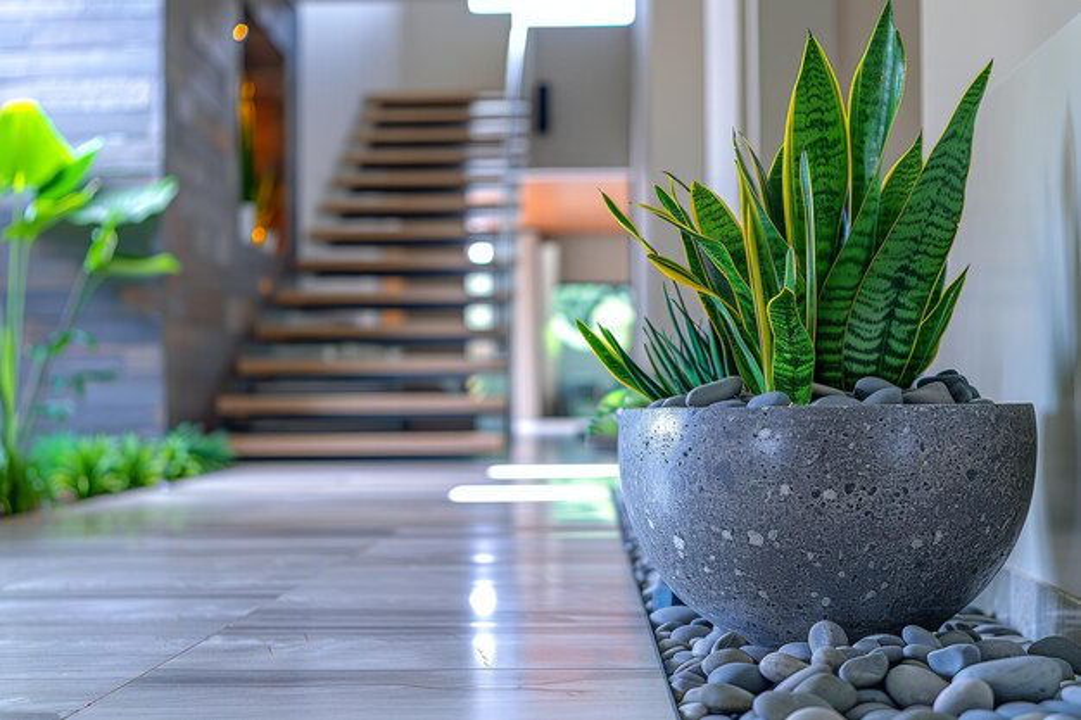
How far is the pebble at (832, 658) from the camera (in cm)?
106.2
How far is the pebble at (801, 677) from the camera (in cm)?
101.4
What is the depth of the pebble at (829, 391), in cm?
120.9
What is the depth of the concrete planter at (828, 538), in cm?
113.4
